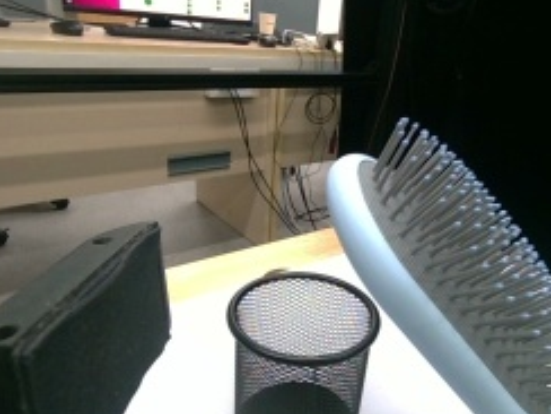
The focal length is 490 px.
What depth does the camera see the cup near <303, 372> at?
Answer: 0.26m
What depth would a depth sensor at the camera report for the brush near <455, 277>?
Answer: 0.14m
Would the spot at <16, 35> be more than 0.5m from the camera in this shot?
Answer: Yes
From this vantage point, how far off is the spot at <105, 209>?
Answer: 2.16m
